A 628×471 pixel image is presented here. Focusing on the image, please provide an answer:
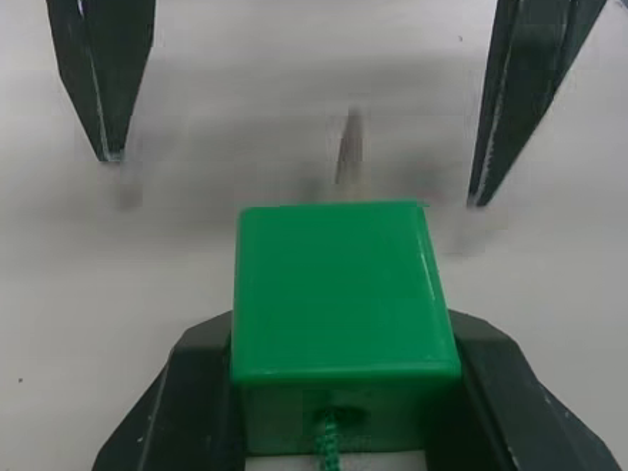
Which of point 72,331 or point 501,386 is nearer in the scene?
point 501,386

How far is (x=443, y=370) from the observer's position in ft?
0.22

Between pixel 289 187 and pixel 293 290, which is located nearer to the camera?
pixel 293 290

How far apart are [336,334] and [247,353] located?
0.45 inches

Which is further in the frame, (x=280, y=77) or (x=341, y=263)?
(x=280, y=77)

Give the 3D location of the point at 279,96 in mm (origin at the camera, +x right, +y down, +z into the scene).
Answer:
(-10, -37, 153)

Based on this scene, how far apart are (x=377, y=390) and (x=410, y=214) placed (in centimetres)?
2.8

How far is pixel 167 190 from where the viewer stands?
5.15 inches

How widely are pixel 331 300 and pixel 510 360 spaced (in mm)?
24

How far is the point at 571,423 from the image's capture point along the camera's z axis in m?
0.06

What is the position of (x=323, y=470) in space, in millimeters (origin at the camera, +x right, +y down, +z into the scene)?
(1, 34, 80)

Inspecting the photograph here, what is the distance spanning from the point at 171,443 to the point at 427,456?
0.04 m

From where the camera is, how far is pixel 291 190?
0.425ft

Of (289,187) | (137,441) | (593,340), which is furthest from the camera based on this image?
(289,187)

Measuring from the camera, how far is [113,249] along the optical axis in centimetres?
11.9

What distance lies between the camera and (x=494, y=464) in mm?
61

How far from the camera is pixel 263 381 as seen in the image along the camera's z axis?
0.223 feet

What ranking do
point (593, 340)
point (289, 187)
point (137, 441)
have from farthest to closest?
point (289, 187)
point (593, 340)
point (137, 441)

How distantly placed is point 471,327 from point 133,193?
0.09 metres

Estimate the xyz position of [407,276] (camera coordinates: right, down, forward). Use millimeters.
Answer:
(13, 6, 77)

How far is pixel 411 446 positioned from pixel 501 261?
0.04m

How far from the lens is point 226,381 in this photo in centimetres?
6.8

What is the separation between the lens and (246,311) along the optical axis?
7.4 centimetres
